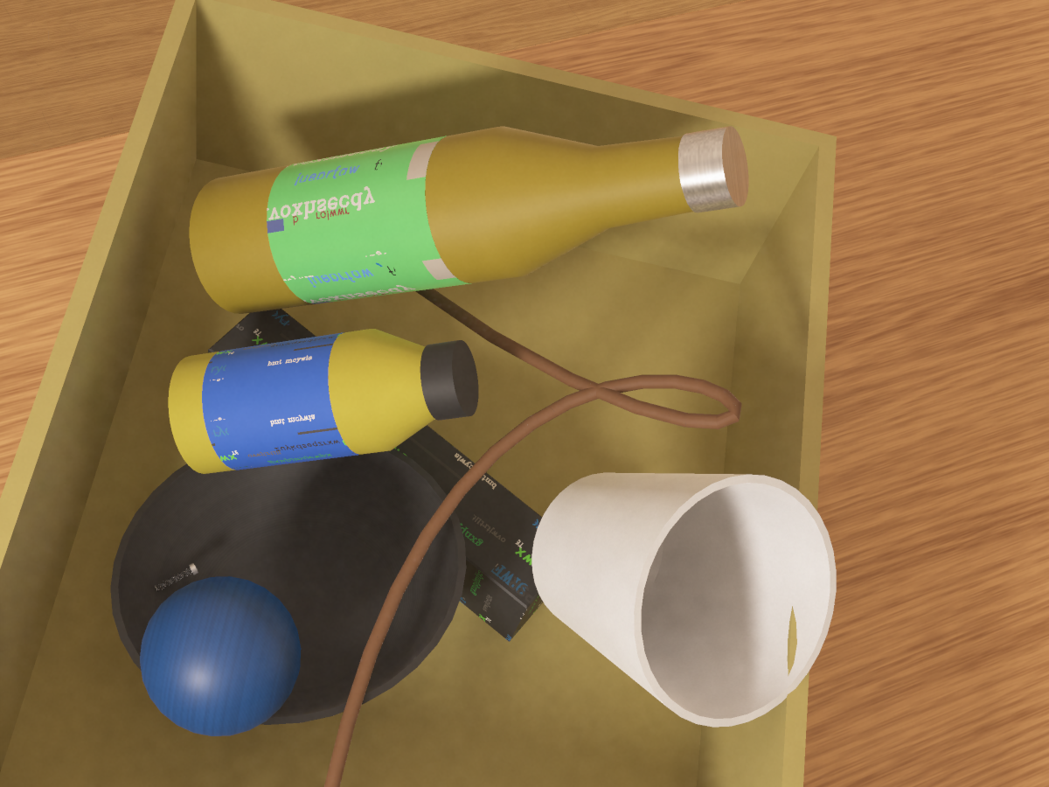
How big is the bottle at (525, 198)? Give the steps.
True span ≈ 23.6 cm
Endpoints: (190, 245), (747, 168)
Span in pixels = √((747 - 190)² + (245 - 168)²) = 562 px
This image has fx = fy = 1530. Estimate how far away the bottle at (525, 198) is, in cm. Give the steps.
Distance from the camera = focal length × true span / span in pixels = 1530 × 23.6 / 562 = 64.2 cm
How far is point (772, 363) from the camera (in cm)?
69.1
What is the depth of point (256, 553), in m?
0.65
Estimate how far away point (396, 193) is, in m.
0.60
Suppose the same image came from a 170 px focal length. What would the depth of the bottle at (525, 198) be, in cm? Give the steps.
Distance from the camera = focal length × true span / span in pixels = 170 × 23.6 / 562 = 7.1 cm
